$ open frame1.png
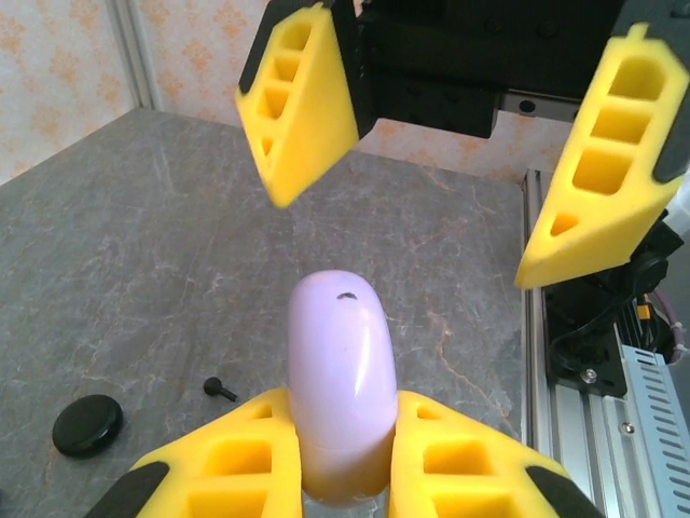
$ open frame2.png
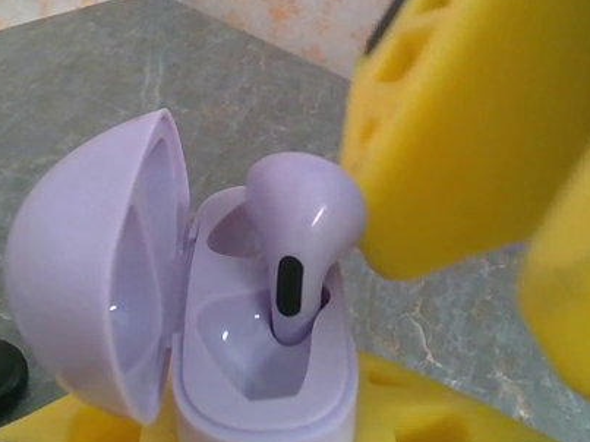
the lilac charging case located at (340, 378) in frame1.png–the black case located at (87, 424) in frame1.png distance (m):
0.339
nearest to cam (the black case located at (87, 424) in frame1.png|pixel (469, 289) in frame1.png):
black case located at (87, 424) in frame1.png
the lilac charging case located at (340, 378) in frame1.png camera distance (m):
0.071
